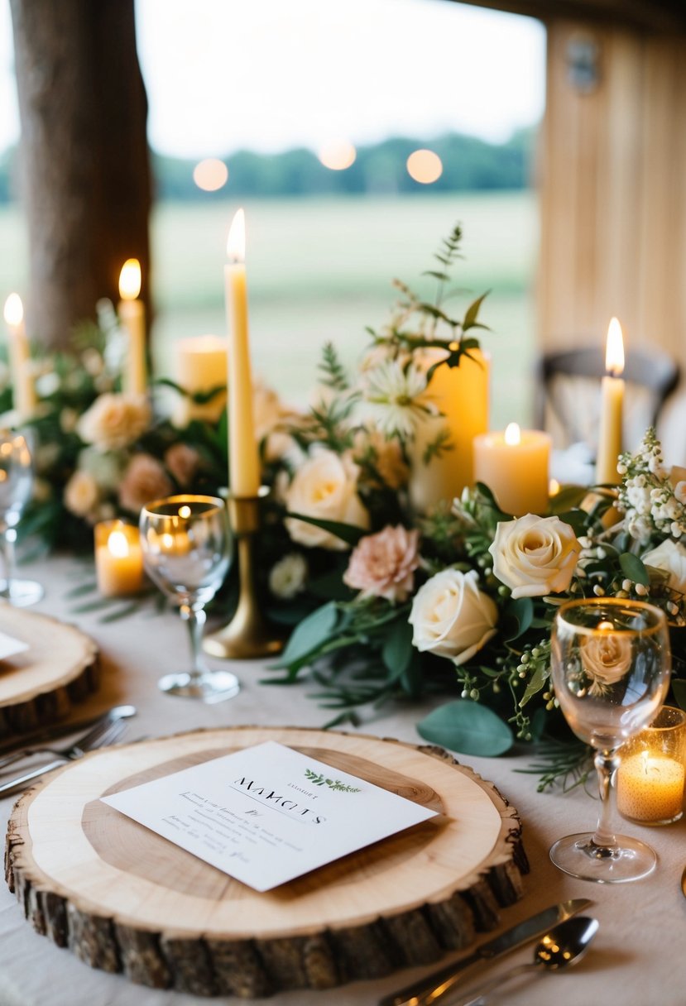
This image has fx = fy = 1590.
the brass candlestick holder at (248, 613) / the wine glass at (609, 714) larger: the wine glass
true distance the glass votive holder at (117, 558) to the menu card at (269, 813): 504 mm
nearest pick (the menu card at (269, 813), the brass candlestick holder at (248, 613)): the menu card
length estimate for the menu card at (269, 813): 196 mm
far object the wine glass at (609, 714) vs the glass votive holder at (117, 558): the glass votive holder
the glass votive holder at (117, 558) estimated length: 68 mm
